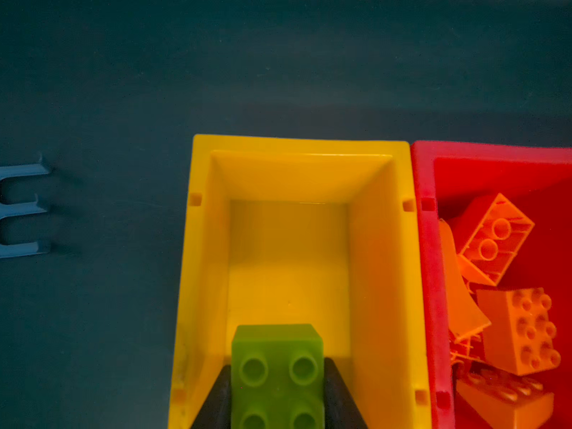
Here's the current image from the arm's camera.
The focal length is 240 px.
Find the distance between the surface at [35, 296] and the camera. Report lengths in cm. 17.9 centimeters
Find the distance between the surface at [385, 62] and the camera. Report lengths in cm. 25.4 centimeters
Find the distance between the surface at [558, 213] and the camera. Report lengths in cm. 16.4 centimeters
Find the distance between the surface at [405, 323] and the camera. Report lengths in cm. 11.9 centimeters
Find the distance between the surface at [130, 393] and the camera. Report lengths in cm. 16.9 centimeters
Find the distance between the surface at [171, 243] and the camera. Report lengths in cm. 19.7 centimeters
